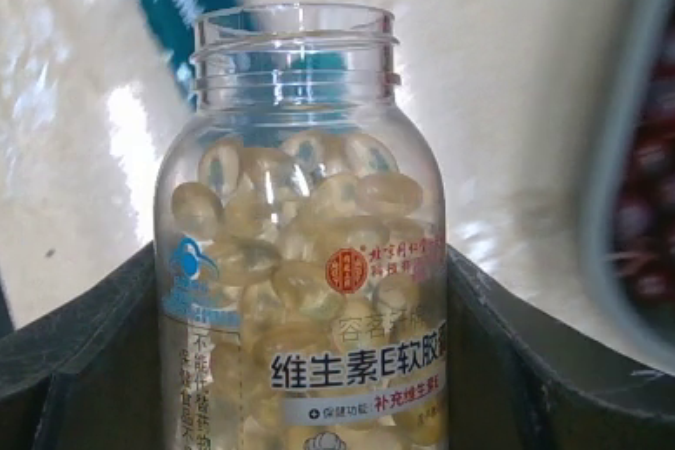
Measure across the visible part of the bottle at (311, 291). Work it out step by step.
Actual size ≈ 4.6 cm
Edge pixels: (160, 294), (445, 289)
Size in the image = √((445 − 160)² + (294 − 289)²) = 285 px
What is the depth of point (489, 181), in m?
0.33
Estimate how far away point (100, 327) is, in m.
0.09
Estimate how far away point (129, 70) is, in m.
0.32
